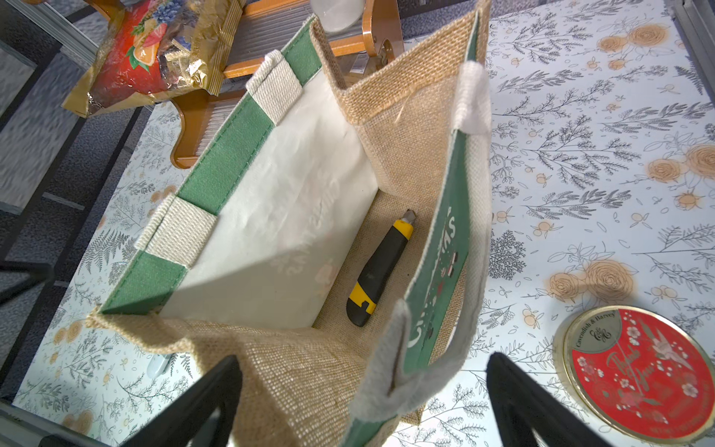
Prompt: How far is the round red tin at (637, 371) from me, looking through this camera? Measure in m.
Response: 0.214 m

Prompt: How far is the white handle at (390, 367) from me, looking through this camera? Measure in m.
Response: 0.091 m

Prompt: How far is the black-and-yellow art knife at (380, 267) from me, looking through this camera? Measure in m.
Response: 0.343 m

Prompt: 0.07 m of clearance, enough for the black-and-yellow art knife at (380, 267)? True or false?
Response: true

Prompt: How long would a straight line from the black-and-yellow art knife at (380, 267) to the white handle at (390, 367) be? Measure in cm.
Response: 25.3 cm

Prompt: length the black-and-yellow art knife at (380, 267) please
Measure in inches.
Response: 6.5 in

